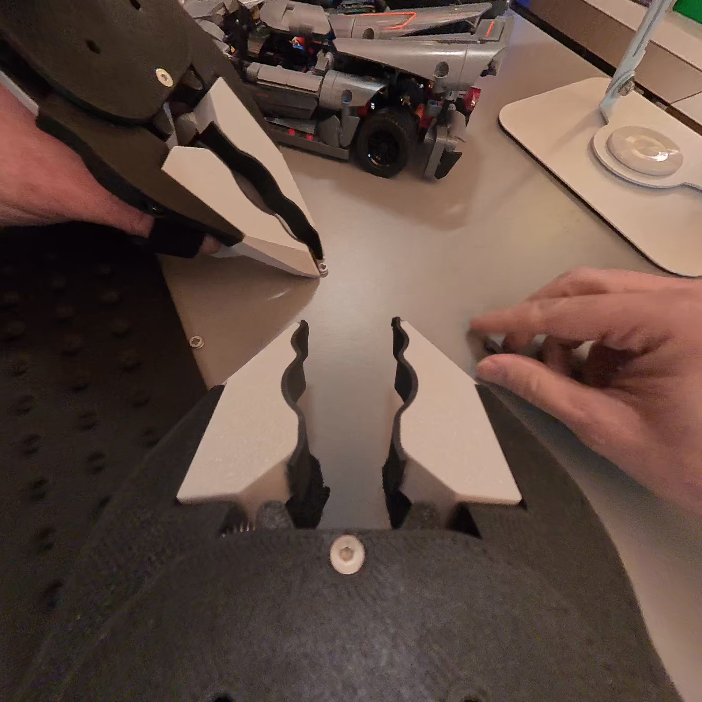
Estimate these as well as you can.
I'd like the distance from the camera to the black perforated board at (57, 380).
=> Roughly 14.9cm.
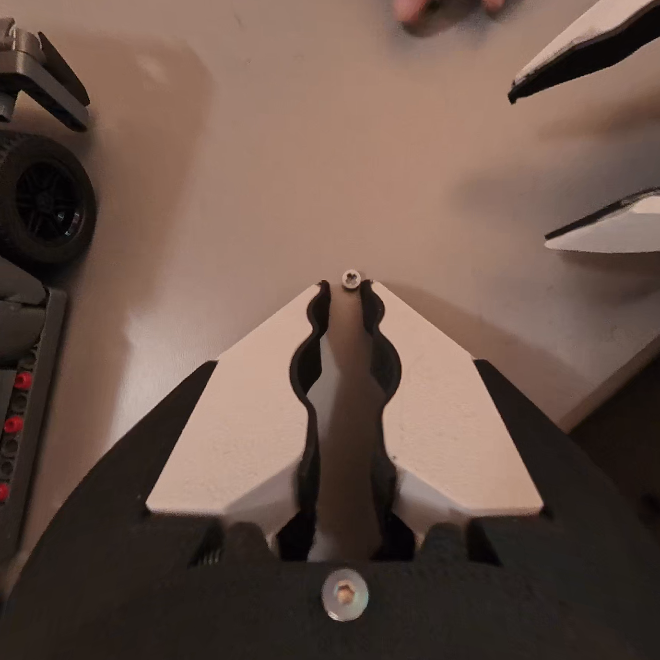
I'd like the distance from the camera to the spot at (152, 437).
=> Roughly 7.7cm.
